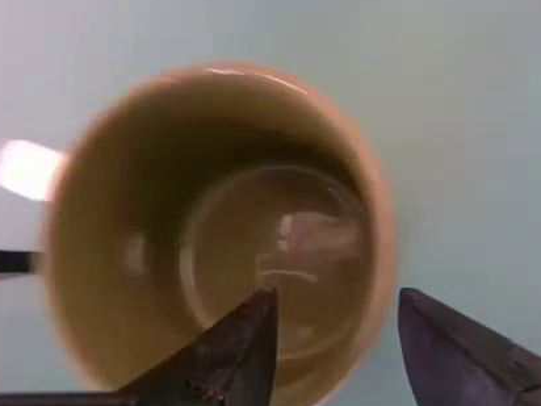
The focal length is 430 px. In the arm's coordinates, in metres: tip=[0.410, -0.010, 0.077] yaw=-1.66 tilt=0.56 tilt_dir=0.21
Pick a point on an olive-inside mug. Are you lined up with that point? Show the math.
Olive-inside mug: at (216, 193)
Going straight down, the gripper lands at: (354, 307)
Gap right in the picture ≈ -0.052 m
Gap up in the picture ≈ 0.045 m
Picture right, in the arm's axes = (cos(yaw), sin(yaw)) = (cos(-1.66), sin(-1.66)) = (-0.089, -0.996)
Picture up, in the arm's axes = (-sin(yaw), cos(yaw)) = (0.996, -0.089)
Move = gap right × picture right + gap up × picture up = -0.052 × (-0.089, -0.996) + 0.045 × (0.996, -0.089) = (0.049, 0.048) m
Goal = tip + move = (0.410, -0.010) + (0.049, 0.048) = (0.459, 0.038) m
Distance to move = √(0.049² + 0.048²) = 0.069 m
Lined up (within 0.02 m)? 0.069 ≥ 0.02, so no
